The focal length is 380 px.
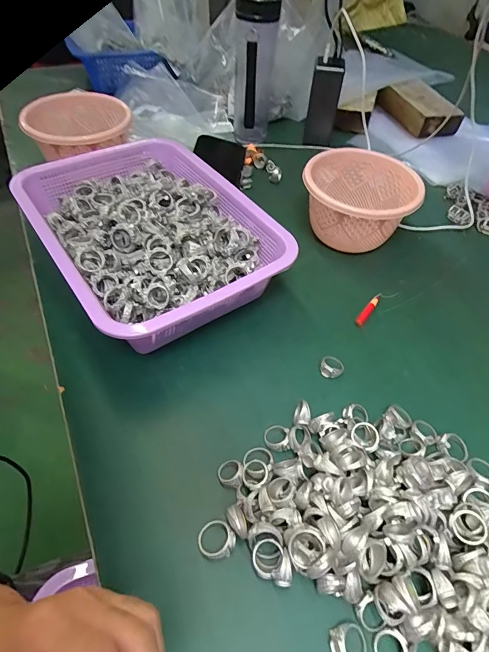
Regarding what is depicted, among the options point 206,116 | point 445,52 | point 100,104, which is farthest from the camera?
point 445,52

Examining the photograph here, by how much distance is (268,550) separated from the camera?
0.292 metres

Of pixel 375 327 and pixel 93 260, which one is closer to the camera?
pixel 93 260

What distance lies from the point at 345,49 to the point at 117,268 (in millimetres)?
538

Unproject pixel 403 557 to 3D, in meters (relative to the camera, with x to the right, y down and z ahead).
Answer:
(0.114, 0.166, 0.275)

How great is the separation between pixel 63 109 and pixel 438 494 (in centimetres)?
70.9

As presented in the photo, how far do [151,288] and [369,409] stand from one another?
9.91 inches

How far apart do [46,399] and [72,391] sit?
0.838 meters

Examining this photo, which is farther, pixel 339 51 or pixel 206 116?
pixel 206 116

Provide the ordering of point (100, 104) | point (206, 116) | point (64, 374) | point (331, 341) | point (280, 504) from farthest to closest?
point (206, 116)
point (100, 104)
point (331, 341)
point (64, 374)
point (280, 504)

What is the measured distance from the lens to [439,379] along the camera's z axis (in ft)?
1.374

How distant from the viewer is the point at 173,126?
76.5 cm

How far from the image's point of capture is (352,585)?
0.881 ft

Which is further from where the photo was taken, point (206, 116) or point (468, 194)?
point (206, 116)

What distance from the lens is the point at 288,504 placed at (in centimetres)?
29.5

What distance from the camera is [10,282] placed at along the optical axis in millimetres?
1385

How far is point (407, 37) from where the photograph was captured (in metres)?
1.143

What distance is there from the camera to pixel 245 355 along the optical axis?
0.404m

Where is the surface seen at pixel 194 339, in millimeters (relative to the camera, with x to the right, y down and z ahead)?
(-54, 15, 411)

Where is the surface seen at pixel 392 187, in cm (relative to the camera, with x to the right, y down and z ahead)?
(20.7, -19.4, 53.6)

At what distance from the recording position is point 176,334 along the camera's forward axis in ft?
1.315

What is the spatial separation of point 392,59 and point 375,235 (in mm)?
870

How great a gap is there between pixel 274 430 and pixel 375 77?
3.527 feet
